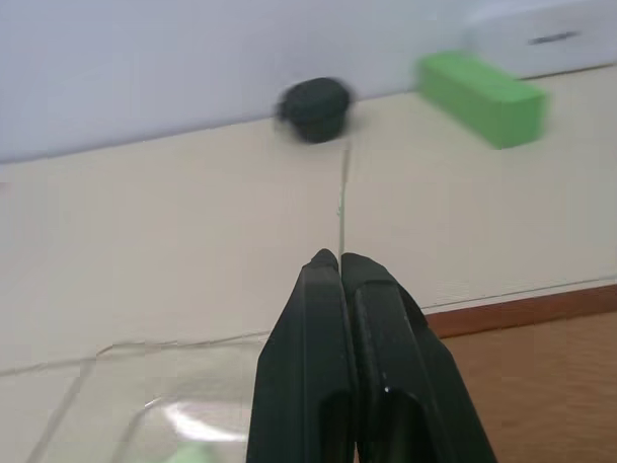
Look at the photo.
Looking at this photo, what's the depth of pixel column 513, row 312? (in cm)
24.3
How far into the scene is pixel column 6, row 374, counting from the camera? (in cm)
28.2
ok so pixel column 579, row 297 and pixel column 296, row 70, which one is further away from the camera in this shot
pixel column 296, row 70
